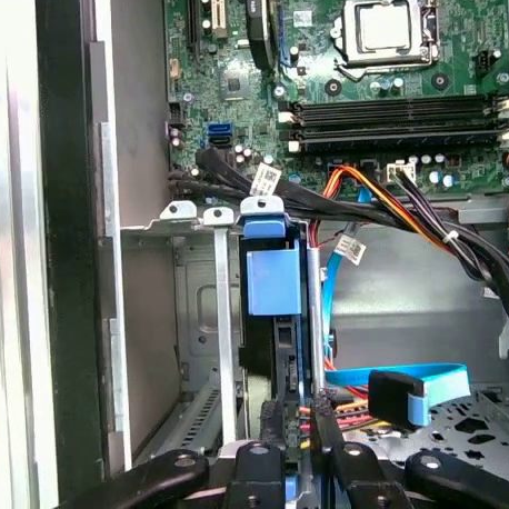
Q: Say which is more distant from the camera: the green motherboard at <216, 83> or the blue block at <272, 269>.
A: The green motherboard
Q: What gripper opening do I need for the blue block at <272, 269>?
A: Around 2.1 centimetres
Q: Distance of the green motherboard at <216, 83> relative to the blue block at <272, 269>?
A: Around 19.4 centimetres
